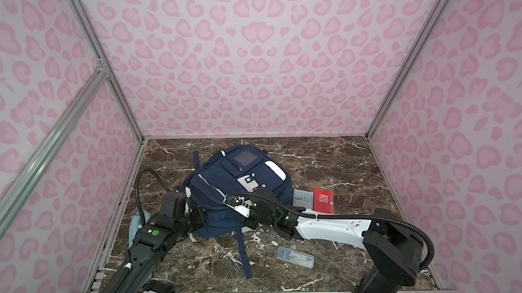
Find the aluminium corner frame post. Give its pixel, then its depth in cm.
(88, 29), 83.3 cm
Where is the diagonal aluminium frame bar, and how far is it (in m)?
(100, 71), 0.916 m
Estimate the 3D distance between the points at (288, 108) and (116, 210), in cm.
88.7
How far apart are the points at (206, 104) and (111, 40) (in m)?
0.43
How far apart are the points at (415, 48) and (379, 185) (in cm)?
55.0
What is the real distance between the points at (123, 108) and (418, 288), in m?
1.32
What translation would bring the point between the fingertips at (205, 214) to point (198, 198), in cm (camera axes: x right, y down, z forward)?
-3.4, -4.4, 5.8
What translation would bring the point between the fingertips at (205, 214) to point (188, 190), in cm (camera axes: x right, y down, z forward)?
-4.8, -8.6, -4.3
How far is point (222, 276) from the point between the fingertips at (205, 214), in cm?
22.0
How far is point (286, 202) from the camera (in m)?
0.97
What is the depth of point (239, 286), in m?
0.80
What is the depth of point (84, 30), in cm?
83.5
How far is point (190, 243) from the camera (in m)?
0.89
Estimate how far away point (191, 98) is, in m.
1.10
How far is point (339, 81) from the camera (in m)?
1.04
